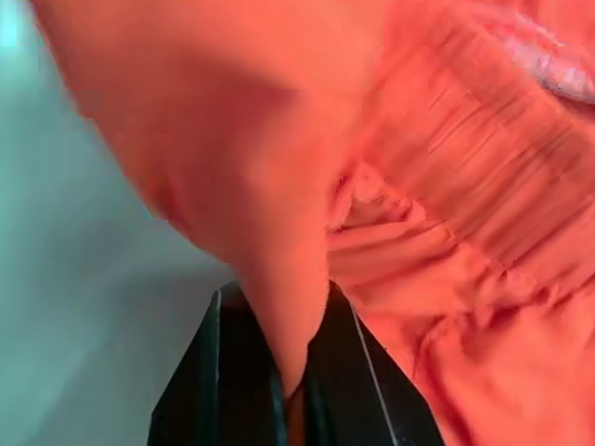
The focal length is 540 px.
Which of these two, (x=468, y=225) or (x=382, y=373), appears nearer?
(x=382, y=373)

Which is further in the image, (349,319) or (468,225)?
(468,225)

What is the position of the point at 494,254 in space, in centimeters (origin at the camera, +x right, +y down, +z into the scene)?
(3.7, 0.6, 10.6)

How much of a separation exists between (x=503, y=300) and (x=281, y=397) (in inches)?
2.43

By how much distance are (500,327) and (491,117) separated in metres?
0.040

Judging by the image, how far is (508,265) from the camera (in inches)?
4.21

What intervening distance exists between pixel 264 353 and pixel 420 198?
4.8 cm

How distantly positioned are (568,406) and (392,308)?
4.2 cm

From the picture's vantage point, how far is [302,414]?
2.51 inches

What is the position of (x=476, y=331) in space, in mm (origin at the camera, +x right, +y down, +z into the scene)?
(34, 21, 106)

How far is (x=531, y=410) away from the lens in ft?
0.348

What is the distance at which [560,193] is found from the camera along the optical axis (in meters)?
0.108

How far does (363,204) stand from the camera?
96 millimetres

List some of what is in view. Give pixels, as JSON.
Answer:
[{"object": "orange cloth", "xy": [296, 255]}]

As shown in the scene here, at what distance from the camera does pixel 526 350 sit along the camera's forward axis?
0.107 meters

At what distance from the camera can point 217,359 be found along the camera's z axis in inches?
2.49

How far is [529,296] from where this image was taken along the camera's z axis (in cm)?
10.9

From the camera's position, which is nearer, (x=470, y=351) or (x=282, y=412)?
(x=282, y=412)
